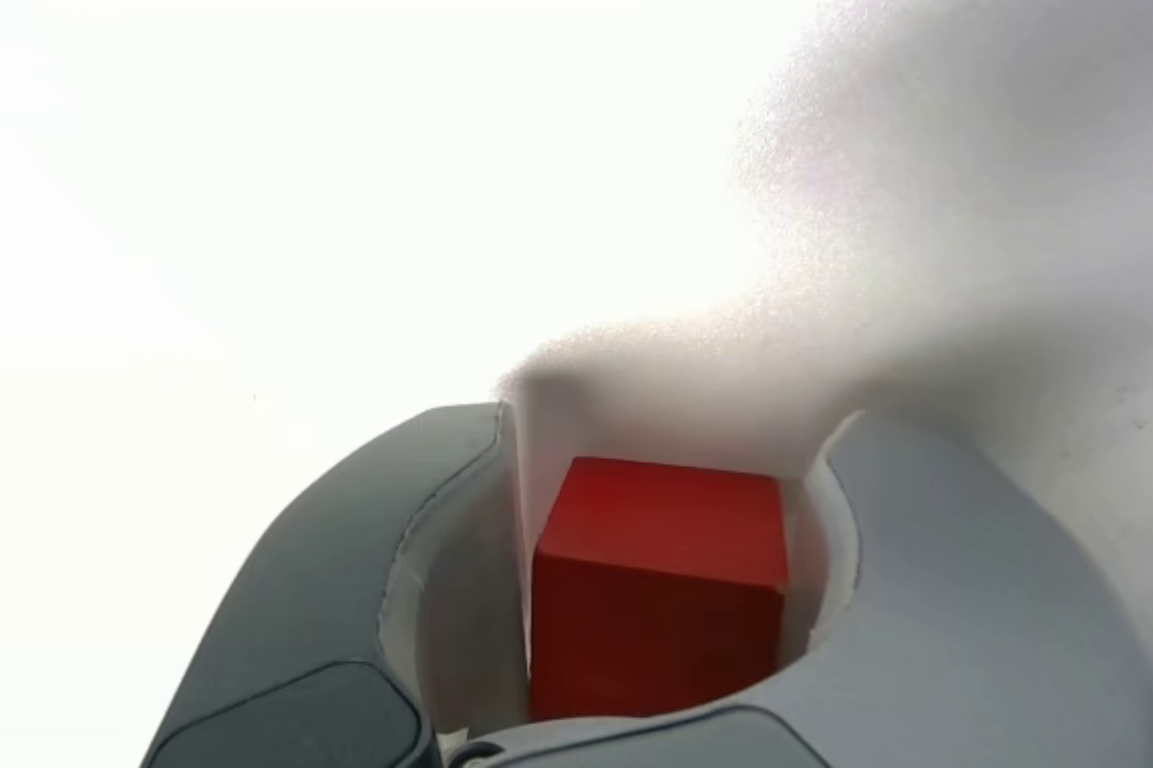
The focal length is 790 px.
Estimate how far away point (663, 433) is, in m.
0.153
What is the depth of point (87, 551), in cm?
21.3
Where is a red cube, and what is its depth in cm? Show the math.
Pixel: (661, 563)
Opposite edges: (534, 589), (783, 589)
Apparent size = 783 − 534 = 249 px
Actual size ≈ 3.8 cm
Distance from the camera = focal length × actual size ÷ apparent size = 790 × 3.8 ÷ 249 = 12.1 cm
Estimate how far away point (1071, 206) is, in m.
0.119
